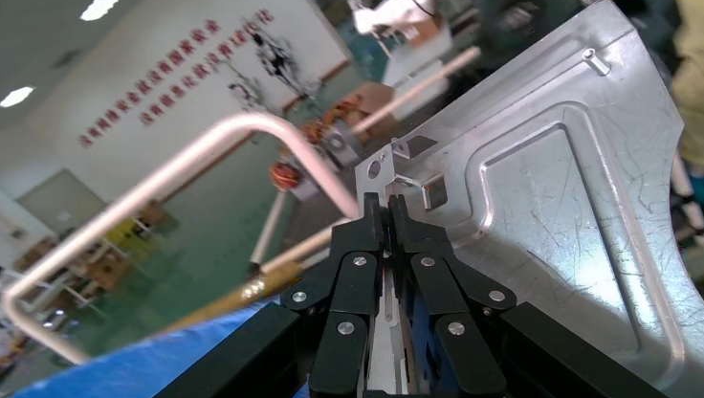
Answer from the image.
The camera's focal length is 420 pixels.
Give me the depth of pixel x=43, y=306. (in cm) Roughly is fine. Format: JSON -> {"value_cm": 583}
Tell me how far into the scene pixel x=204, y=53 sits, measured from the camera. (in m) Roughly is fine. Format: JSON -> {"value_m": 7.56}
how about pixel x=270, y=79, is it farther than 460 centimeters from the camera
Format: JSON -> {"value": true}
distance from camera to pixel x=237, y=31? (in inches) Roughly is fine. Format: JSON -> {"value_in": 294}
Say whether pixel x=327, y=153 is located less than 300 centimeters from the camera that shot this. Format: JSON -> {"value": true}
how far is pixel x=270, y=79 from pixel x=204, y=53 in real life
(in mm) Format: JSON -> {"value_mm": 1234}
